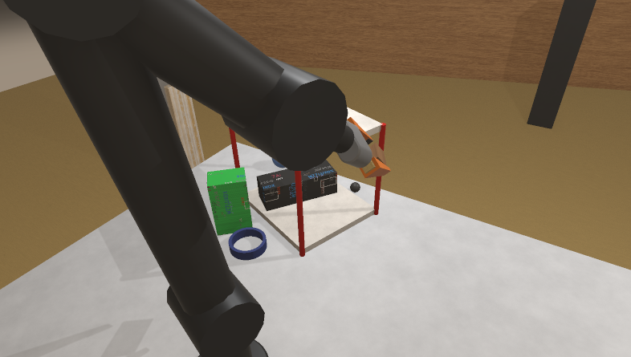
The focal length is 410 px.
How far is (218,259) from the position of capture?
0.523 m

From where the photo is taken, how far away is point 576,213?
2439 millimetres

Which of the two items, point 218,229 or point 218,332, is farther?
point 218,229

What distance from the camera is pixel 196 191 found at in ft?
1.523

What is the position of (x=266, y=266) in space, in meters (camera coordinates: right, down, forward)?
(-0.113, 0.206, 0.942)

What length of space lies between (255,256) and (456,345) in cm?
47.0

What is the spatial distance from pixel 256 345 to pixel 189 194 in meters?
0.405

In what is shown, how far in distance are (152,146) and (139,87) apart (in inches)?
2.31

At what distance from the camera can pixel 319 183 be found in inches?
43.51

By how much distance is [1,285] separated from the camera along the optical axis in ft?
6.756

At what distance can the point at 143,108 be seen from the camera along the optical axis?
37.1 centimetres

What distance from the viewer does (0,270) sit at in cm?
214.3

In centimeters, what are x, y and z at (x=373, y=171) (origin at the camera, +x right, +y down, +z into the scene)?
(8.8, -1.1, 61.9)

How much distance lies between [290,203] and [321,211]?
0.090 metres

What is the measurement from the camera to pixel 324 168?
112.6cm

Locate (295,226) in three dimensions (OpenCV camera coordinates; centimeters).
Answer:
(-5.1, 12.3, 103.2)

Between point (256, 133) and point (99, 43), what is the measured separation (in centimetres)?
16.3

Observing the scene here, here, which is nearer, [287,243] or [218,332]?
[218,332]

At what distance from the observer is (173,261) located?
0.480 m

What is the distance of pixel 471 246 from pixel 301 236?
41.3 centimetres
